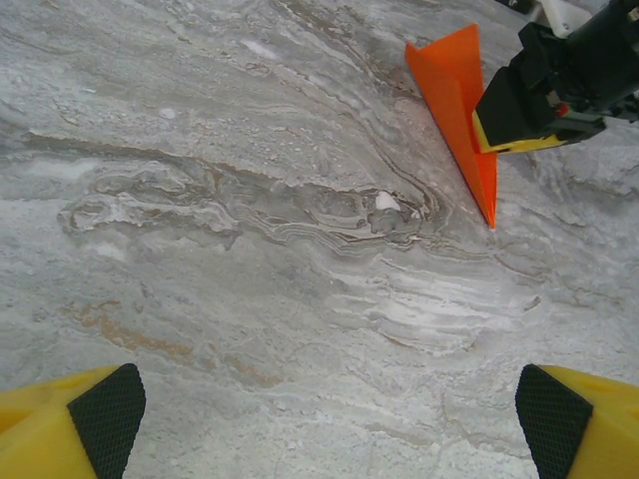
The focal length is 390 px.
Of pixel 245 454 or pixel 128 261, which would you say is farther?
pixel 128 261

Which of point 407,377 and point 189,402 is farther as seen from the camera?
point 407,377

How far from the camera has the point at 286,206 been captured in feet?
0.94

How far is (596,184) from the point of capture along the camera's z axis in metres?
0.43

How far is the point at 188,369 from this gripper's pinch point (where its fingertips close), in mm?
151

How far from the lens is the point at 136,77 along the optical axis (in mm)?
293

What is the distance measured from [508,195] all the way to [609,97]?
133 millimetres

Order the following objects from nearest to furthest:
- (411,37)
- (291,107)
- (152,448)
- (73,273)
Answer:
(152,448)
(73,273)
(291,107)
(411,37)

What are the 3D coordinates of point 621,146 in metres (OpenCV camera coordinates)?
(0.376, -0.119, 0.490)

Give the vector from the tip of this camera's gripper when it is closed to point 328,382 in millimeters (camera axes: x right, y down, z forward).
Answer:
(1, 52, 147)

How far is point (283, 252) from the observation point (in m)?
0.27

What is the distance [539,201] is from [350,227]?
21.5 cm

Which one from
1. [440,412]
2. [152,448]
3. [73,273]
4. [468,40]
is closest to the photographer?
[152,448]

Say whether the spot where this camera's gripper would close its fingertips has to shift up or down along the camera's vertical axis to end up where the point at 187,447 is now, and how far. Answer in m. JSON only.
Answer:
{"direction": "down", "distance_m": 0.072}

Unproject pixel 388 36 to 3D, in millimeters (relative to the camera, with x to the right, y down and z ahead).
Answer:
(71, -224, 427)

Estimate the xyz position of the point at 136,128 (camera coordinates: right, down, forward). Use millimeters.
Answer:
(-132, -79, 274)

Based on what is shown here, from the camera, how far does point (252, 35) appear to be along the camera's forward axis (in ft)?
1.17

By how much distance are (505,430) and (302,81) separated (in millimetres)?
319

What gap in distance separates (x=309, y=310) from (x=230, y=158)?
126 mm

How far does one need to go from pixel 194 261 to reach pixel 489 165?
261 mm

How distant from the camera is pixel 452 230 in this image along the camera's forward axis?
33.0 cm

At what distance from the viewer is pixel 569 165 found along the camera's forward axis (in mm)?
432

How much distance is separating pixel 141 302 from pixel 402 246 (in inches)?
7.37

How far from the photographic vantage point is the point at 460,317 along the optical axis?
0.29 meters

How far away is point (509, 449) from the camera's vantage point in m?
0.26

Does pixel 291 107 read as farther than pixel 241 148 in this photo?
Yes

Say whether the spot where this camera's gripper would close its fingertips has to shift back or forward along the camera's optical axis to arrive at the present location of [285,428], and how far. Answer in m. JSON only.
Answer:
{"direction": "forward", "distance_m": 0.128}
